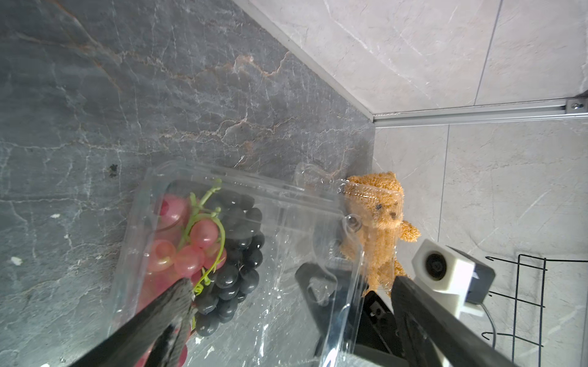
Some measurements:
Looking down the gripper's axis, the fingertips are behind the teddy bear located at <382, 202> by 11.7 inches.
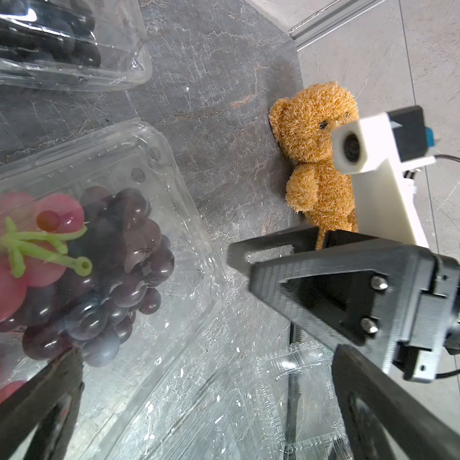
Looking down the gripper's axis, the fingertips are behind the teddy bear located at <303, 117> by 13.4 inches.
